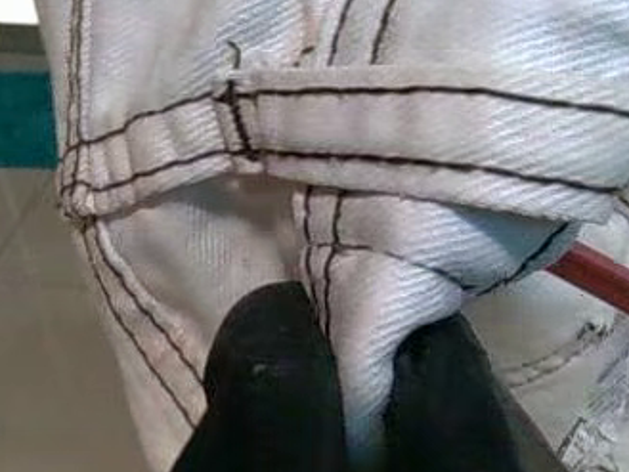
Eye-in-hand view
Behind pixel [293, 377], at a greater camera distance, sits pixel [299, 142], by 2.7 cm.
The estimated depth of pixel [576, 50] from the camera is 7.8 cm.
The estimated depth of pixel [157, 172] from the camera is 11.7 cm.
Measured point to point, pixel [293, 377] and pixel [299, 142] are 3.6 cm apart.
